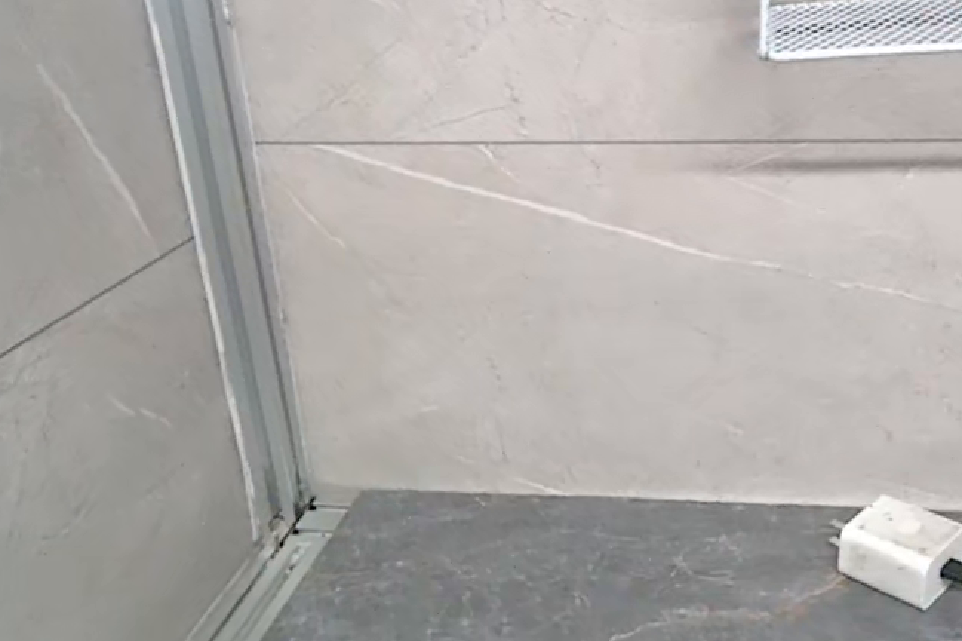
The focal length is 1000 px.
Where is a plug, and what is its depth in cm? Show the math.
Location: (901, 543)
Endpoints: (845, 524), (945, 568)
Size in pixels = sqrt((945 - 845)**2 + (568 - 524)**2) = 109 px
Real size ~ 6.0 cm
Distance = focal length * real size / size in pixels = 1000 * 6.0 / 109 = 55.0 cm
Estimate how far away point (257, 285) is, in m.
0.680
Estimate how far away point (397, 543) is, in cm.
65.3
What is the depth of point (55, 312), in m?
0.522
